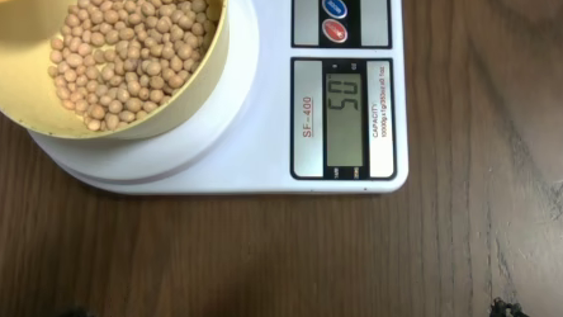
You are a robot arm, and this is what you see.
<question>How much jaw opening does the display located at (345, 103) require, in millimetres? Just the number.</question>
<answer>18</answer>
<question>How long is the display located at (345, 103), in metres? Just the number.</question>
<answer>0.051</answer>
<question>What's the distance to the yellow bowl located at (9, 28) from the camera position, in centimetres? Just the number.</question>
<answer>19.2</answer>
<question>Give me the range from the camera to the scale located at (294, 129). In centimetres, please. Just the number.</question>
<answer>21.6</answer>
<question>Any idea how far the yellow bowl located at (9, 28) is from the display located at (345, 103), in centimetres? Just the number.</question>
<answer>16.7</answer>
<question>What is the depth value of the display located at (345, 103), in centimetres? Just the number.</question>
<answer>21.8</answer>
